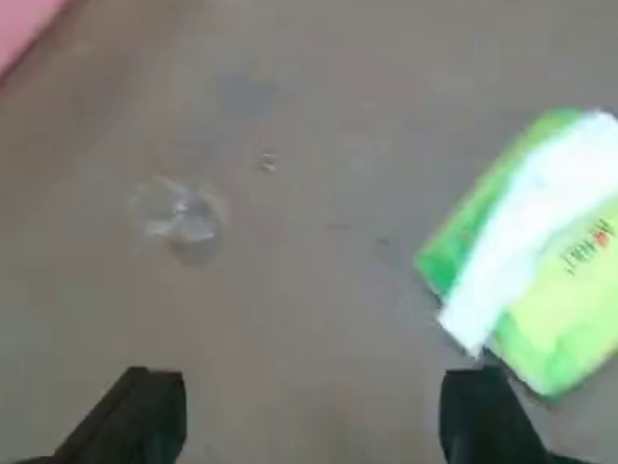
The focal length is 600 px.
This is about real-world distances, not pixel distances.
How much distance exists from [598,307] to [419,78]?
7.67 inches

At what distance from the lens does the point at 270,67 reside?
1.467 ft

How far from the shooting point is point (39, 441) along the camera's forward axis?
45.0 centimetres

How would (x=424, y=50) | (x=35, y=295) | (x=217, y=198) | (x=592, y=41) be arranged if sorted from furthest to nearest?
1. (x=35, y=295)
2. (x=217, y=198)
3. (x=424, y=50)
4. (x=592, y=41)

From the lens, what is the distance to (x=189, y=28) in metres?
0.480

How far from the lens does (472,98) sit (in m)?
0.389

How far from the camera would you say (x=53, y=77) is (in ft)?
1.702

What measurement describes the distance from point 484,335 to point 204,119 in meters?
0.274

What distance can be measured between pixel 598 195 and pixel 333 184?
0.625 feet

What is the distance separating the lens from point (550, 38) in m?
0.378

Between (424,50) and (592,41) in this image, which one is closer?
(592,41)

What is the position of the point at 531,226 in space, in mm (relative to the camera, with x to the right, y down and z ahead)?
(105, -3, 277)

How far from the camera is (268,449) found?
0.392 m

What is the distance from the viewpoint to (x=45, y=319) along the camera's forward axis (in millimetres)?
469

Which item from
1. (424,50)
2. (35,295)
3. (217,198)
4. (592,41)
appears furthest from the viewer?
(35,295)

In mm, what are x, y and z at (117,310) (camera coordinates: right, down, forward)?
(-137, 56, 450)

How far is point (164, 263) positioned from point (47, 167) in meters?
0.143

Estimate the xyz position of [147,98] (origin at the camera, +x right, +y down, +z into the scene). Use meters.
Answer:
(-0.128, -0.106, 0.480)

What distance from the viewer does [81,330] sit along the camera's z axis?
1.498ft

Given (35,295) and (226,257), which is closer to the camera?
(226,257)

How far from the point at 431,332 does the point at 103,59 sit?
347mm

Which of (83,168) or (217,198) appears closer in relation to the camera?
(217,198)

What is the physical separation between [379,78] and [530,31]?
0.106 metres
